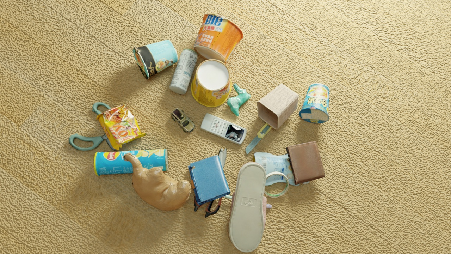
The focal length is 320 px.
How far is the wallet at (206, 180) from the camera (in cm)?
98.4
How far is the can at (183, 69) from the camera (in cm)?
107.8
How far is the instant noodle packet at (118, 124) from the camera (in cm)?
100.5
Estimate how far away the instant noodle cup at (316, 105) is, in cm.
108.3
